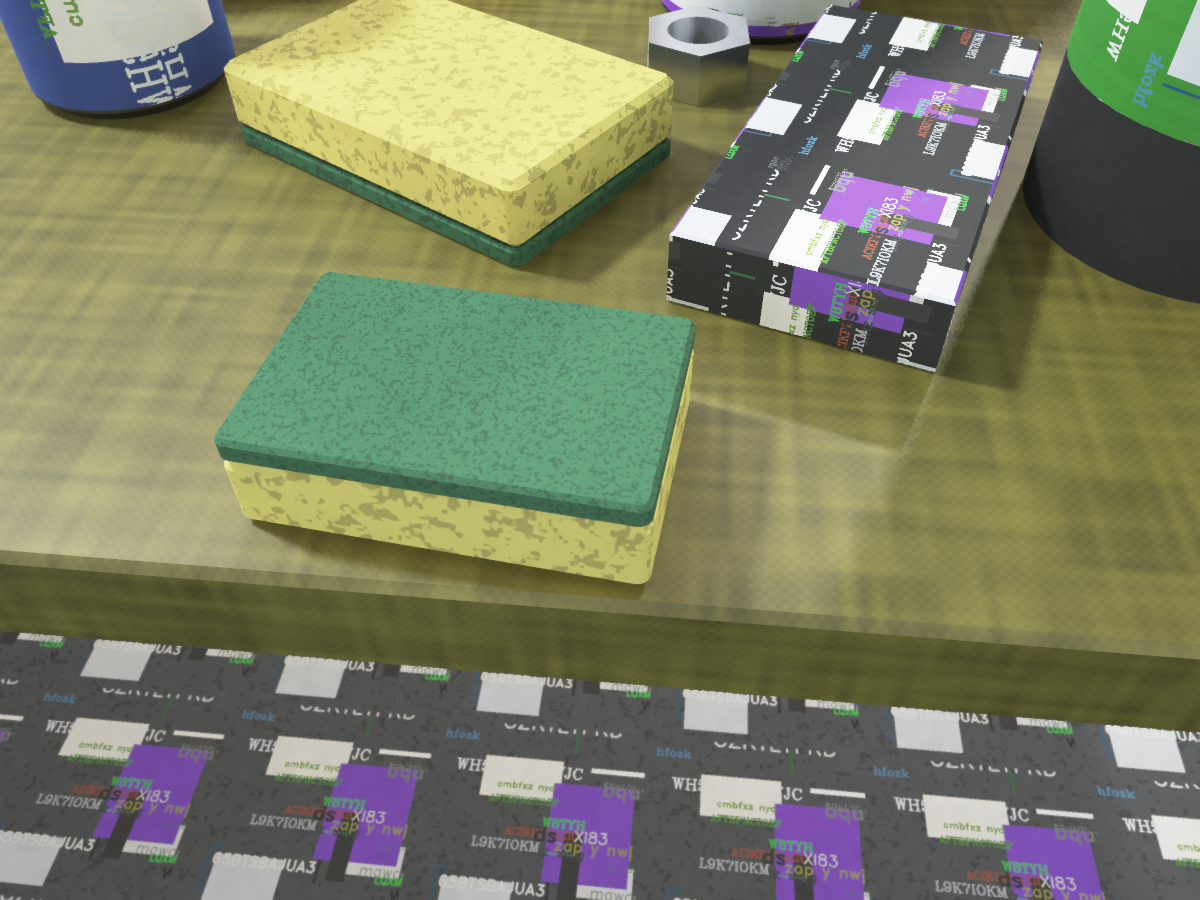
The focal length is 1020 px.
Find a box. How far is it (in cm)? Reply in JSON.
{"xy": [859, 186], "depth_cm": 25.7}
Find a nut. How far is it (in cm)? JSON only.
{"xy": [700, 63], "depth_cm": 31.8}
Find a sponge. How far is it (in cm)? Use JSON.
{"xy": [456, 119], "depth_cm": 27.3}
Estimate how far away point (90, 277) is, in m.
0.268
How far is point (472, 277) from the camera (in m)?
0.267
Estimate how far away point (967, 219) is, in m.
0.247
